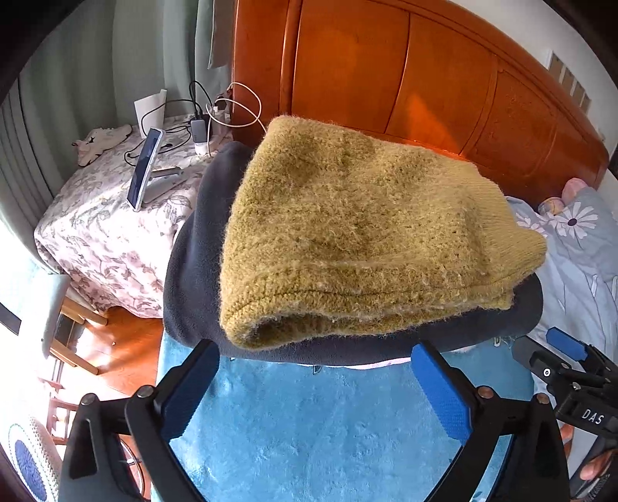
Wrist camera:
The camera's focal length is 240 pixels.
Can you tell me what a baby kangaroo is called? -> A baby kangaroo is called a joey.
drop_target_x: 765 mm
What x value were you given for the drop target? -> The drop target's x value is 765 mm.
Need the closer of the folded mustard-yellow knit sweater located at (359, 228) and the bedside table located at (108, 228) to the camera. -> The folded mustard-yellow knit sweater
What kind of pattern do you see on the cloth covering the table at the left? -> The cloth has a floral pattern.
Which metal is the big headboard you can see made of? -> Wood
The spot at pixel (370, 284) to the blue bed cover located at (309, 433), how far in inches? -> ~10.2 inches
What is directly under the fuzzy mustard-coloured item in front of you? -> A dark folded garment
